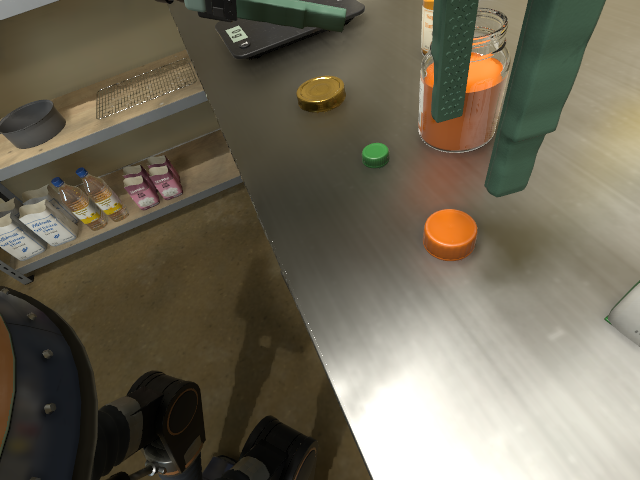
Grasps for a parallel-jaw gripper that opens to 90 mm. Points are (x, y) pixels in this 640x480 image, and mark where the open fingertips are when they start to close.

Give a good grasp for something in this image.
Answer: [[409, 234], [489, 245]]

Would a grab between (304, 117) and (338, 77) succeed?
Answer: Yes

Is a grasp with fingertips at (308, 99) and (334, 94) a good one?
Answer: No

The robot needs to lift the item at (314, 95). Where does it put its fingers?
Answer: [[289, 104], [353, 89]]

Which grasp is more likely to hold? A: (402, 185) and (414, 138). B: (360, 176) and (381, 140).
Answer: B

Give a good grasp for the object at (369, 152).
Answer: [[351, 145], [402, 171]]

